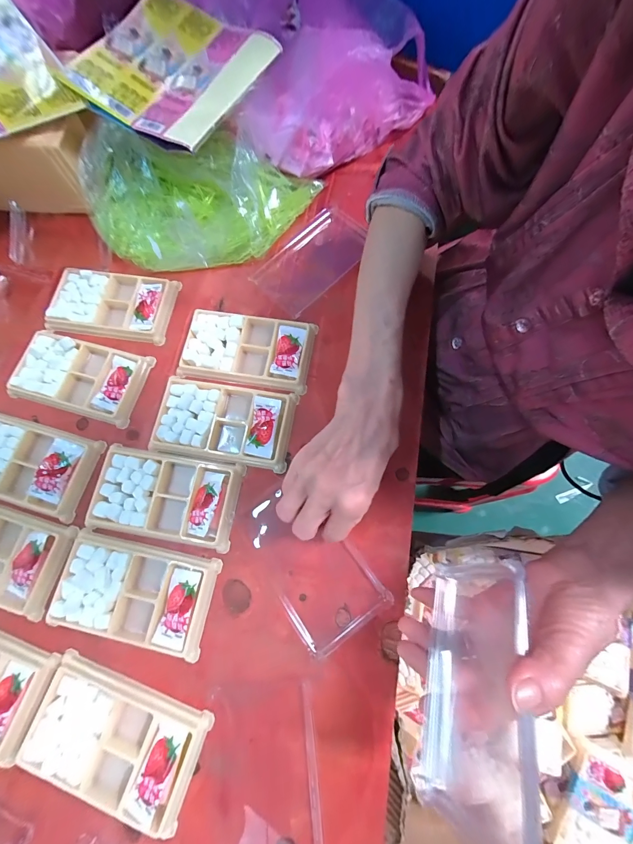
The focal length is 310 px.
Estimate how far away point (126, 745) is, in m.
0.24
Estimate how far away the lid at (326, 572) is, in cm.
27.7
